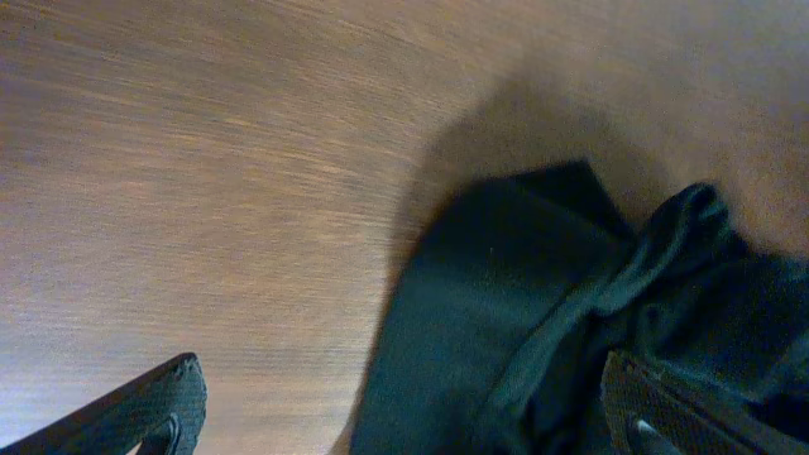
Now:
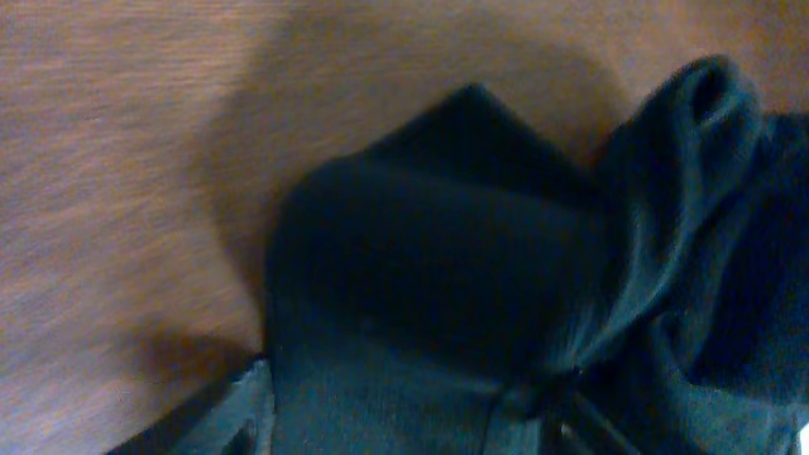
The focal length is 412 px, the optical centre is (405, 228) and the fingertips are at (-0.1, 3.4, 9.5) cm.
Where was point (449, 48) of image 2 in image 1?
[575, 130]
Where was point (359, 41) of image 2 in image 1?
[531, 112]
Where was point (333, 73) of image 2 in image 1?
[513, 126]
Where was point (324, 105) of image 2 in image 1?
[502, 141]
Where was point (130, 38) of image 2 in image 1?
[426, 79]
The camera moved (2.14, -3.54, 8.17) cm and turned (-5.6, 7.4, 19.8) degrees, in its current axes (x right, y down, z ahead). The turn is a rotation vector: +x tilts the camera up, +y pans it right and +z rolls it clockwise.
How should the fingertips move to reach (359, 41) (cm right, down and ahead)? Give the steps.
Same point in image 1: (531, 112)
Lens distortion: small
Without the rotation = (531, 112) rotated by (5.6, -7.4, -19.8) degrees = (426, 44)
Shift in x = 426 − 359 = 67 px
Pixels from centre = 426 − 405 = 21 px
Depth = (focal length × move right − pixels from centre × move ahead) ÷ shift = (412 × 2.14 − 21 × 8.17) ÷ 67 = (881.68 − 171.57) ÷ 67 = 710.11 ÷ 67 = 10.6 cm
Right of the camera = (x − centre x) × depth ÷ focal length = (359 − 405) × 10.6 ÷ 412 = -1.2 cm
Down from the camera = (y − centre y) × depth ÷ focal length = (41 − 228) × 10.6 ÷ 412 = -4.8 cm
Offset = (right, down, depth) − fingertips = (-1.2, -4.8, 10.6) − (-0.1, 3.4, 9.5) = (-1.1, -8.2, 1.1) cm
Would the fingertips close on that exact spot? no
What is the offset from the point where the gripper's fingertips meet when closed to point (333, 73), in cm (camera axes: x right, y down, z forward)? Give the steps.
Same point in image 1: (513, 126)
Lens distortion: small
Without the rotation = (513, 126) rotated by (5.6, -7.4, -19.8) degrees = (413, 63)
Shift in x = 413 − 333 = 80 px
Pixels from centre = 413 − 405 = 8 px
Depth = (focal length × move right − pixels from centre × move ahead) ÷ shift = (412 × 2.14 − 8 × 8.17) ÷ 80 = (881.68 − 65.36) ÷ 80 = 816.32 ÷ 80 = 10.2 cm
Right of the camera = (x − centre x) × depth ÷ focal length = (333 − 405) × 10.2 ÷ 412 = -1.8 cm
Down from the camera = (y − centre y) × depth ÷ focal length = (73 − 228) × 10.2 ÷ 412 = -3.8 cm
Offset = (right, down, depth) − fingertips = (-1.8, -3.8, 10.2) − (-0.1, 3.4, 9.5) = (-1.7, -7.2, 0.7) cm
Would the fingertips close on that exact spot? no
